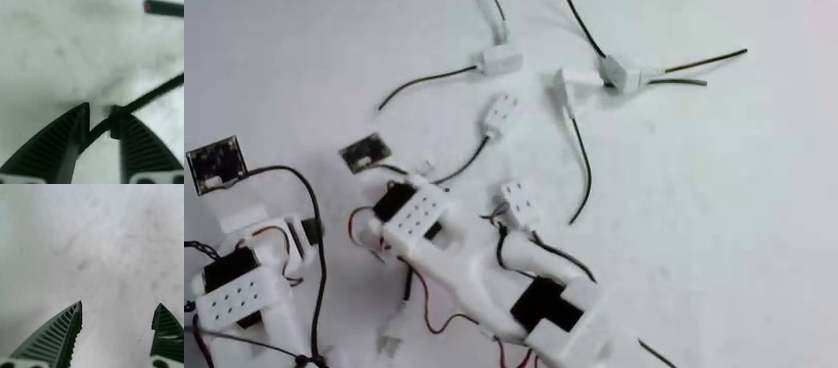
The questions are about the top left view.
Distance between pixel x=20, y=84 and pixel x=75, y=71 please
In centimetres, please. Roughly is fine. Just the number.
3
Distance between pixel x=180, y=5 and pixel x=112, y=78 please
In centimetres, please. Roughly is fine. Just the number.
5
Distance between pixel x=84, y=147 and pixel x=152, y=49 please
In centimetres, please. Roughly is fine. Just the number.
7
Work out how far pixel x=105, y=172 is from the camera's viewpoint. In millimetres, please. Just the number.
156
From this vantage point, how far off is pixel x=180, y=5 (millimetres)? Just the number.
104
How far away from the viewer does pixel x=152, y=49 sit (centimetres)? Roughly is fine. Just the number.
12
